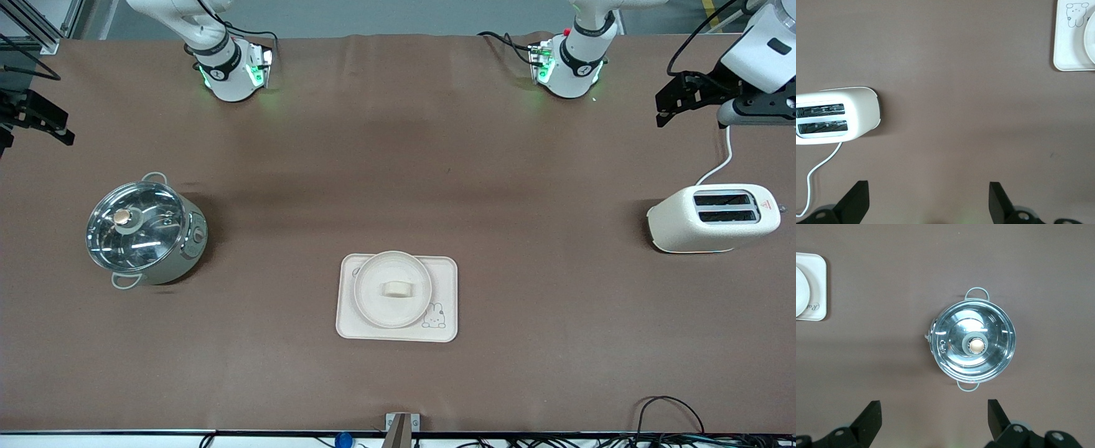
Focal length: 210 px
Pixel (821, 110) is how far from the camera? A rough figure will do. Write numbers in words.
five hundred ten millimetres
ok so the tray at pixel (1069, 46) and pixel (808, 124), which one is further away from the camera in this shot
the tray at pixel (1069, 46)
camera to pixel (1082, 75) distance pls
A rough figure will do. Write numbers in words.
six hundred nine millimetres
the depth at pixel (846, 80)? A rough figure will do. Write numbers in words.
six hundred thirty-five millimetres
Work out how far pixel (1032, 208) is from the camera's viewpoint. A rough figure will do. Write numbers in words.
six hundred eighty-four millimetres
